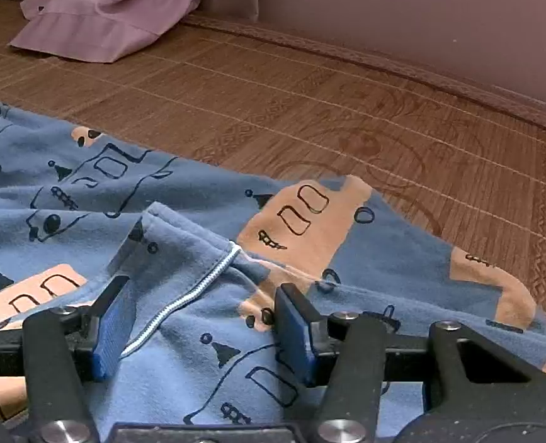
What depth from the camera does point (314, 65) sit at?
39.8cm

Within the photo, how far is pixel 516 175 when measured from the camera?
28.4 cm

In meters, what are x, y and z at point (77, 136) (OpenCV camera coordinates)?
(-0.097, -0.042, 0.218)

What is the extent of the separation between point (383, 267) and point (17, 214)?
14.5cm

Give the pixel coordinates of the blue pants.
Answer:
(86, 204)

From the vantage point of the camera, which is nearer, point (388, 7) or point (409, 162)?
point (409, 162)

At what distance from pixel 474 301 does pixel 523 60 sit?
34.5 centimetres

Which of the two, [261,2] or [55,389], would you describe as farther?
[261,2]

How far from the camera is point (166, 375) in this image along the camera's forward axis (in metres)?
0.122

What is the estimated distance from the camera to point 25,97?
0.314 meters

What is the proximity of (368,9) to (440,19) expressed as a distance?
0.260 feet

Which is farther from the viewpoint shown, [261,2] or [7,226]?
[261,2]

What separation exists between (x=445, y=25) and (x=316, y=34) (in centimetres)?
14.7

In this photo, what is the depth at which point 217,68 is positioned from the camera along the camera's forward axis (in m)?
0.376

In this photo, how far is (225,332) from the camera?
0.134 m

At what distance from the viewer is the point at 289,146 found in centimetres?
28.4

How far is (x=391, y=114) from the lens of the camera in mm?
334

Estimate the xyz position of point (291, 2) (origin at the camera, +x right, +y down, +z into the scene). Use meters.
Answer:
(0.026, -0.245, 0.492)
